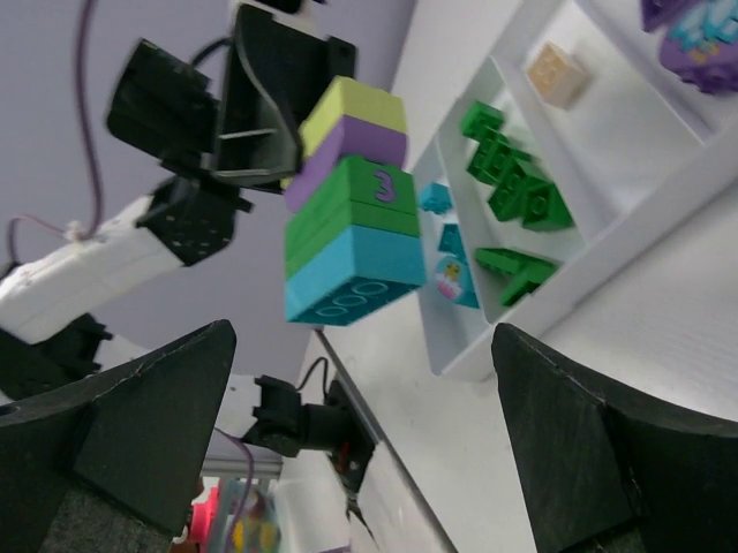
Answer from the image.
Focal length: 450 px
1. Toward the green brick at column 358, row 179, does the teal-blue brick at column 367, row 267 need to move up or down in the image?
Up.
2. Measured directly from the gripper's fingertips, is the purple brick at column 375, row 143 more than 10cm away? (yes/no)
No.
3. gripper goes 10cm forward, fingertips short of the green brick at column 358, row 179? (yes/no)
No.
